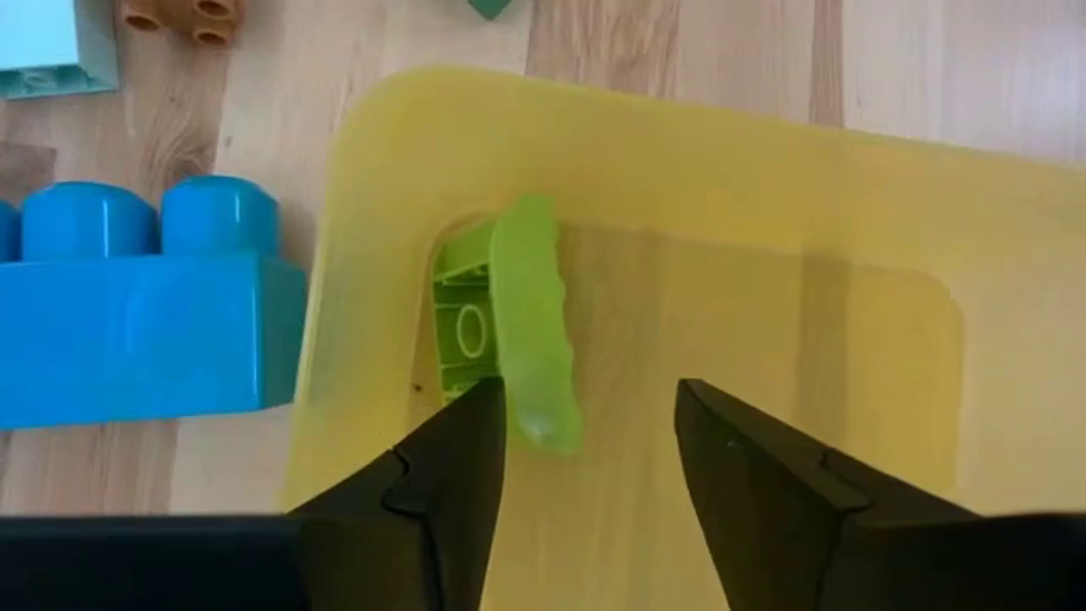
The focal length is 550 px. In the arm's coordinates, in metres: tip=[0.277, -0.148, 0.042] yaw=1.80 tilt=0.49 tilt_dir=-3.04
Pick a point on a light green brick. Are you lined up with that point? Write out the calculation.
Light green brick: at (508, 323)
Spot straight below the gripper: (568, 400)
Error right in the picture ≈ -0.018 m
Error up in the picture ≈ 0.016 m
Picture right, in the arm's axes = (cos(yaw), sin(yaw)) = (cos(1.80), sin(1.80)) = (-0.227, 0.974)
Picture up, in the arm's axes = (-sin(yaw), cos(yaw)) = (-0.974, -0.227)
Move = error right × picture right + error up × picture up = -0.018 × (-0.227, 0.974) + 0.016 × (-0.974, -0.227) = (-0.011, -0.021) m
Target = tip + move = (0.277, -0.148) + (-0.011, -0.021) = (0.266, -0.169) m
Distance to move = √((-0.011)² + (-0.021)²) = 0.024 m
Lined up (within 0.02 m)? 0.024 ≥ 0.02, so no
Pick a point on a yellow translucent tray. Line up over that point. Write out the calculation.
Yellow translucent tray: at (766, 291)
Spot straight below the gripper: (568, 400)
Error right in the picture ≈ 0.064 m
Error up in the picture ≈ 0.034 m
Picture right, in the arm's axes = (cos(yaw), sin(yaw)) = (cos(1.80), sin(1.80)) = (-0.227, 0.974)
Picture up, in the arm's axes = (-sin(yaw), cos(yaw)) = (-0.974, -0.227)
Move = error right × picture right + error up × picture up = 0.064 × (-0.227, 0.974) + 0.034 × (-0.974, -0.227) = (-0.048, 0.055) m
Target = tip + move = (0.277, -0.148) + (-0.048, 0.055) = (0.229, -0.093) m
Distance to move = √((-0.048)² + 0.055²) = 0.073 m
Lined up to begin with (within 0.02 m)? 0.073 ≥ 0.02, so no
